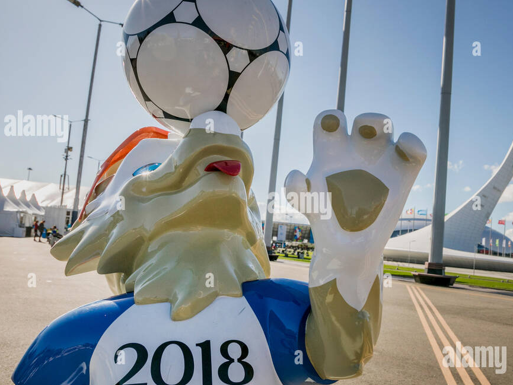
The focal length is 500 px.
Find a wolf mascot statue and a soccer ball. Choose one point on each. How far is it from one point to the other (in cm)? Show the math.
Wolf mascot statue: at (206, 299), depth ≈ 105.8 cm
Soccer ball: at (204, 48), depth ≈ 124.6 cm
Offset across the image ≈ 60.1 cm
Depth offset = 124.6 - 105.8 = 18.8 cm
Straight-line distance = √(offset across the image² + depth offset²) = √(60.1² + 18.8²) = 63.0 cm
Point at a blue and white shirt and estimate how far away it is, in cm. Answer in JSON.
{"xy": [177, 376], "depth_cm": 98.4}
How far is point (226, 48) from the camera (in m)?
1.264
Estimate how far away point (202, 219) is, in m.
1.168
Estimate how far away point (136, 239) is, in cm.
119.6
